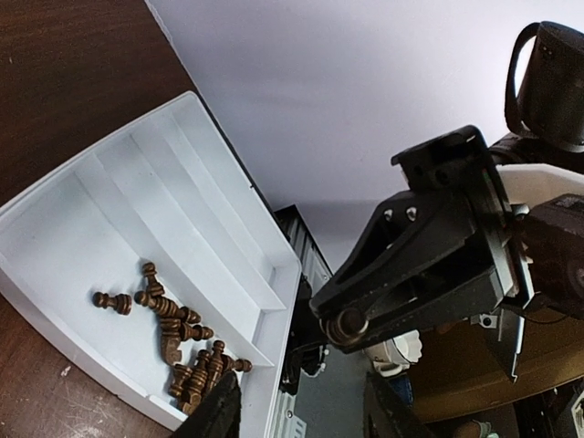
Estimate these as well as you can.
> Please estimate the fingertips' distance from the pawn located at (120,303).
It's 15.7 centimetres.
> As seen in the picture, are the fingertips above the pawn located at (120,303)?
No.
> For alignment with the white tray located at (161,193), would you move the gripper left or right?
The white tray located at (161,193)? left.
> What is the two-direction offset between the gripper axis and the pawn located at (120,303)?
The gripper should go 12.7 centimetres left and 3.8 centimetres down.
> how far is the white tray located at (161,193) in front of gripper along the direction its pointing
19.8 centimetres or so.
